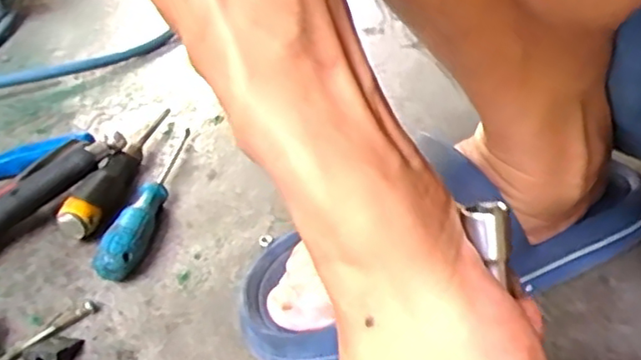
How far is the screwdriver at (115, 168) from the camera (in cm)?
53.3
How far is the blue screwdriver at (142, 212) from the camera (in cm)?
49.6
